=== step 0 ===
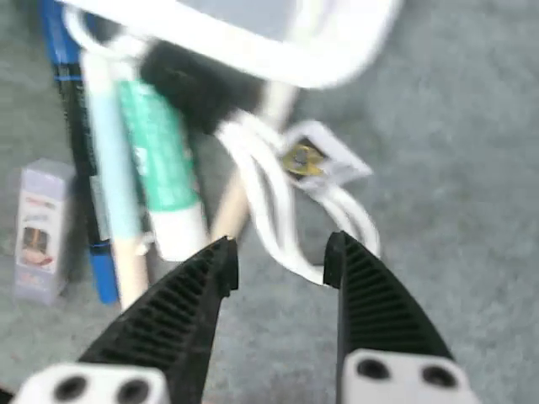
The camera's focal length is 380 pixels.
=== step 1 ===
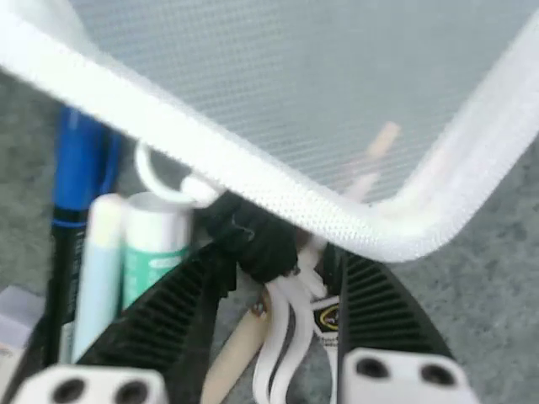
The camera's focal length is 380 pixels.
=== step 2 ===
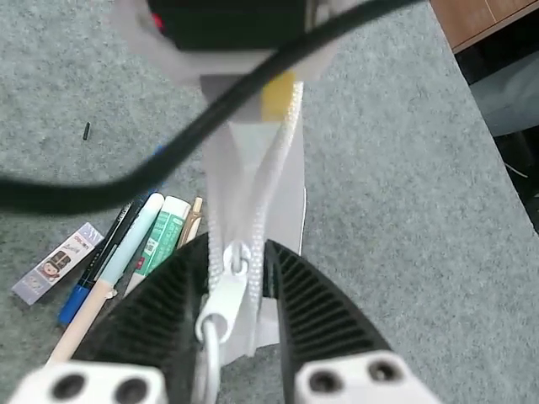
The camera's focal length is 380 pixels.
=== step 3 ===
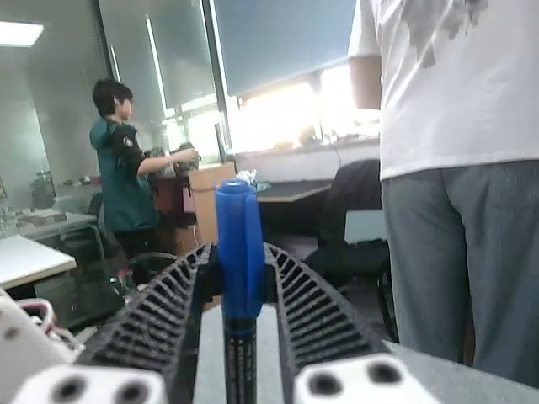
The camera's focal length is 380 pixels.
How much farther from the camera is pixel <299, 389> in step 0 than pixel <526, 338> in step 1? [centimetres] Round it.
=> 6 centimetres.
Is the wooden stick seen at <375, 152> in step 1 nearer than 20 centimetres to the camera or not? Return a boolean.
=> True
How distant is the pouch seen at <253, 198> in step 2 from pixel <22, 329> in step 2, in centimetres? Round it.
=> 21 centimetres.
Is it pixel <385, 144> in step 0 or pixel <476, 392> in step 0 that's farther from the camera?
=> Pixel <476, 392> in step 0.
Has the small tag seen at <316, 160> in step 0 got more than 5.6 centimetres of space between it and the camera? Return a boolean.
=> True
